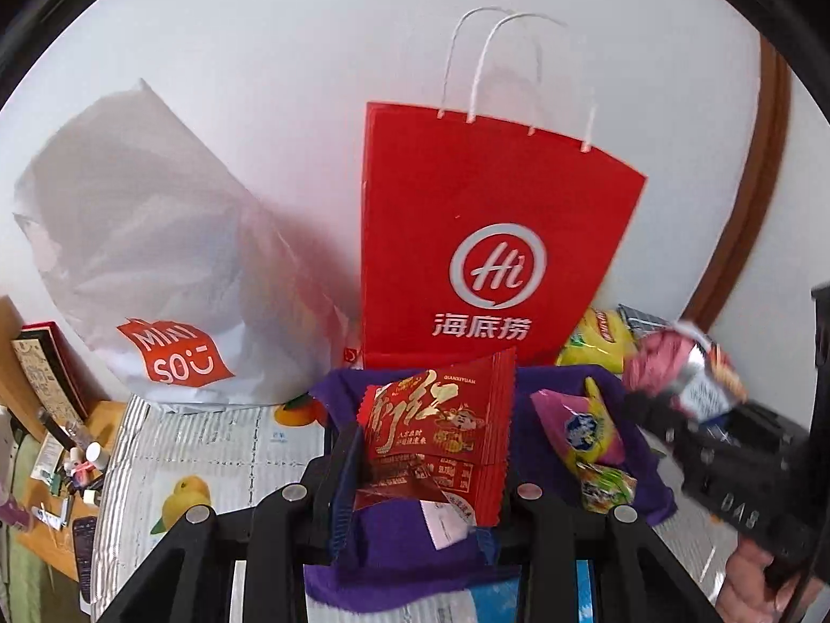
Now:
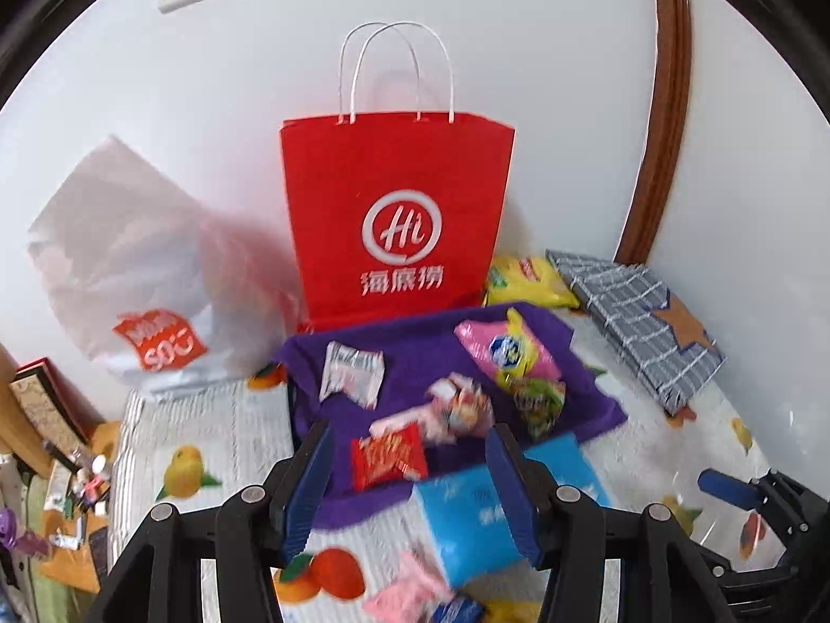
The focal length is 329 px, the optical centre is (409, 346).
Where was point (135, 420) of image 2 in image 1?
[136, 426]
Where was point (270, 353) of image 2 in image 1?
[307, 382]
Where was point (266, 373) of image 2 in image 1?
[298, 404]
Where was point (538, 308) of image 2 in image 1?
[614, 378]
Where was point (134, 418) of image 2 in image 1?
[136, 425]
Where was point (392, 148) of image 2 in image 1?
[510, 166]
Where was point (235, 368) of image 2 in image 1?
[262, 397]
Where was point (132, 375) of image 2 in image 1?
[136, 381]
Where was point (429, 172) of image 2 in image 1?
[545, 207]
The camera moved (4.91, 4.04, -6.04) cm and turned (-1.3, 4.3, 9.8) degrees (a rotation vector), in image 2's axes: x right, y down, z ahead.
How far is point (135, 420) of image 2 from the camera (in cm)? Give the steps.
Match in image 1: (136, 426)
Lens distortion: too large to triangulate
Depth by eye ≈ 30.5 cm
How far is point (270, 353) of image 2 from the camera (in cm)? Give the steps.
Match in image 1: (307, 382)
Lens distortion: too large to triangulate
Depth by eye ≈ 36.4 cm
